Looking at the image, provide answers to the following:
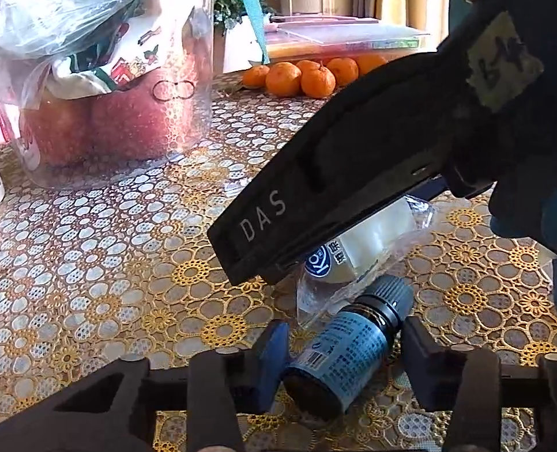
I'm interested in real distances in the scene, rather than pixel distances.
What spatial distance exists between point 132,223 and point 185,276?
0.071 meters

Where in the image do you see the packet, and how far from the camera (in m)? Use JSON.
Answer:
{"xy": [367, 247], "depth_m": 0.166}

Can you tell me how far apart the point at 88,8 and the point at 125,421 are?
0.300m

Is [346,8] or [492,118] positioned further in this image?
[346,8]

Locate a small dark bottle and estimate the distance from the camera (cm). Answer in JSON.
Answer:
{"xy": [349, 353], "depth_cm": 12.5}

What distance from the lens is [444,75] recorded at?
0.298ft

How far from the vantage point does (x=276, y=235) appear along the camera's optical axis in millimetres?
107

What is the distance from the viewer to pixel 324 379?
118 millimetres

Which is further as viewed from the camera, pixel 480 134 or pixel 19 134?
pixel 19 134

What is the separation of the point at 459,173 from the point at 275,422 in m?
0.105

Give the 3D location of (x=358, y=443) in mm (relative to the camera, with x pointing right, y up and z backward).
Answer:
(25, -74, -132)

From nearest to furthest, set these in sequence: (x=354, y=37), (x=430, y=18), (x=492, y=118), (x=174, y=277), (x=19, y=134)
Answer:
(x=492, y=118) → (x=174, y=277) → (x=19, y=134) → (x=354, y=37) → (x=430, y=18)

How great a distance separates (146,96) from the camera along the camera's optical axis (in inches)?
11.95

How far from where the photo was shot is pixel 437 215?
23.7 centimetres

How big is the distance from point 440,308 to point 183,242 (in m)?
0.142

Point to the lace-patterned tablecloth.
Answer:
(61, 281)

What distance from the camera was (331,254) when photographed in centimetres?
16.2

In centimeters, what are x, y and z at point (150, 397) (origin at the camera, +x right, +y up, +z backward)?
(-3.0, -3.8, -8.9)

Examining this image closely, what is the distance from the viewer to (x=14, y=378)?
0.166m

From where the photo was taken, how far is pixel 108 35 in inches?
11.24
